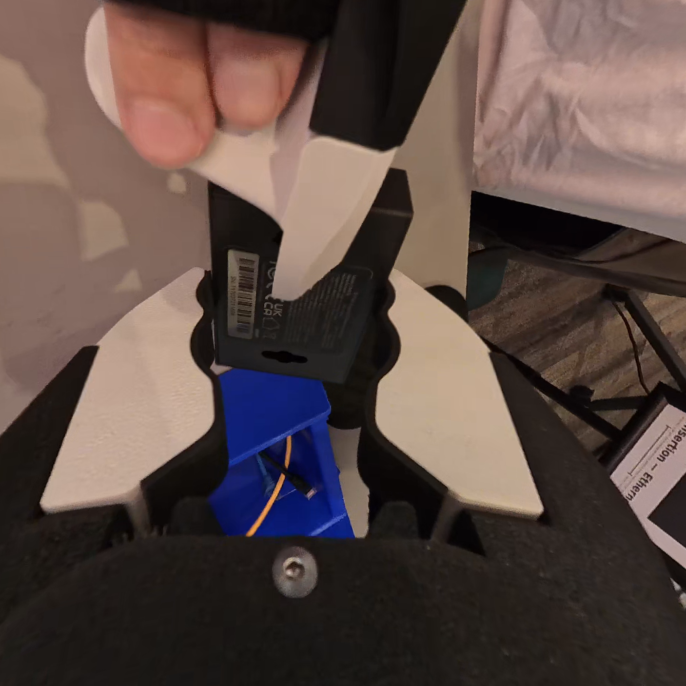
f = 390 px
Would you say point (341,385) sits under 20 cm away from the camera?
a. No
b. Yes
a.

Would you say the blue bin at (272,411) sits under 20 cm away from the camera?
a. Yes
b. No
b.

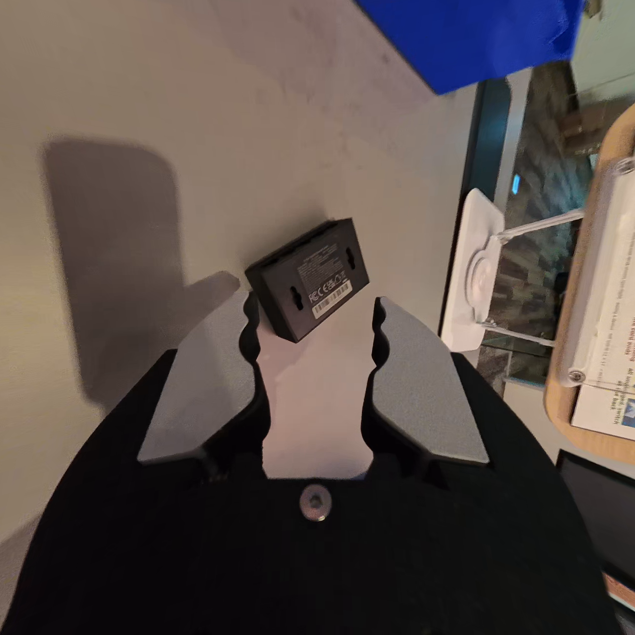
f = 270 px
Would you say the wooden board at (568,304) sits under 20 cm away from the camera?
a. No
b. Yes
a.

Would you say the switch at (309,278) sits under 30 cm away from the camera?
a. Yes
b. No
a.

